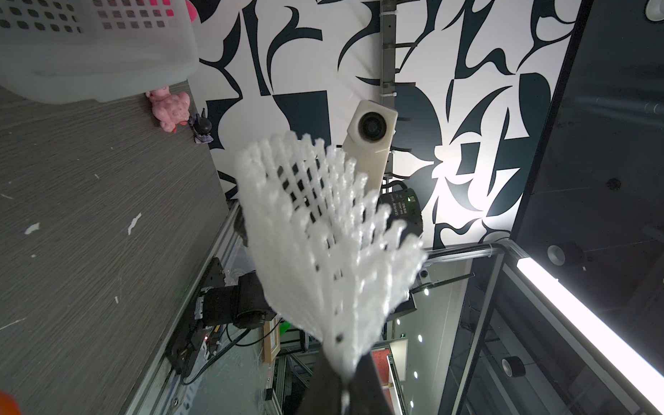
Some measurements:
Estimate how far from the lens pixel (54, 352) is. 0.234 m.
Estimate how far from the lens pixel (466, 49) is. 0.557 m.
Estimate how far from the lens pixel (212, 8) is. 0.505 m.
